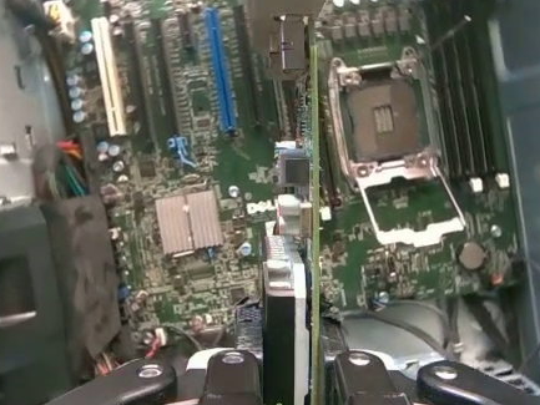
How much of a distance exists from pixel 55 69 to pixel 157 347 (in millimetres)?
219

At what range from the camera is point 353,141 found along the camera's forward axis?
0.370 m

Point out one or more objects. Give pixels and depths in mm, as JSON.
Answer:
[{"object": "green motherboard", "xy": [177, 156], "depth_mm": 364}, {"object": "gpu", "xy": [292, 278], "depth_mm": 132}]

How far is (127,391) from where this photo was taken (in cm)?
9.4

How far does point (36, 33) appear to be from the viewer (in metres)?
0.323

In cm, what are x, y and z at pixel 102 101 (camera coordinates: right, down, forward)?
(-12.5, -7.6, 36.2)

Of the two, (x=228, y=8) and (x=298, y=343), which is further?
(x=228, y=8)

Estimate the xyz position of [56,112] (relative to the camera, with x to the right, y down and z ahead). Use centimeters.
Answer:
(-15.5, -6.5, 35.1)

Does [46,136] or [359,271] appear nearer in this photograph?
[46,136]

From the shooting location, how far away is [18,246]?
0.786 feet

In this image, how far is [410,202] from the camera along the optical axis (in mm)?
379

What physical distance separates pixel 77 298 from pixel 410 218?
0.797ft

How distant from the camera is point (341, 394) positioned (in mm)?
98

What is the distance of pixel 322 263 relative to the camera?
14.91 inches

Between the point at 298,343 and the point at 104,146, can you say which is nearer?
the point at 298,343

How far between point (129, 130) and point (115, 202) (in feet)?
0.181

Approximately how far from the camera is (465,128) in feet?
1.225

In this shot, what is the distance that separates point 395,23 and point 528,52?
9.4 centimetres
